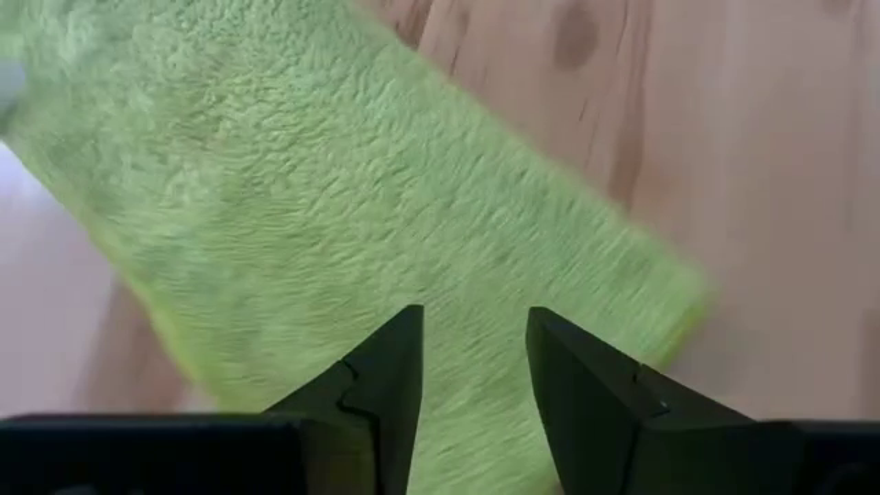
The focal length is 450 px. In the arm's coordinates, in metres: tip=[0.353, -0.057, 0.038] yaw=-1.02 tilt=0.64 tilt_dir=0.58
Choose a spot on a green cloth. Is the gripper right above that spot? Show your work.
Green cloth: pixel (300, 191)
Going straight down, the gripper lands at: (477, 344)
Error right in the picture: about -0.063 m
Error up in the picture: about 0.054 m
Picture right, in the arm's axes = (cos(yaw), sin(yaw)) = (cos(-1.02), sin(-1.02)) = (0.523, -0.852)
Picture up, in the arm's axes = (-sin(yaw), cos(yaw)) = (0.852, 0.523)
Move = error right * picture right + error up * picture up = -0.063 * (0.523, -0.852) + 0.054 * (0.852, 0.523) = (0.013, 0.082) m
Goal = tip + move = (0.353, -0.057) + (0.013, 0.082) = (0.366, 0.025) m
Distance to move = sqrt(0.013^2 + 0.082^2) = 0.083 m
Lined up (within 0.02 m)? 0.083 >= 0.02, so no
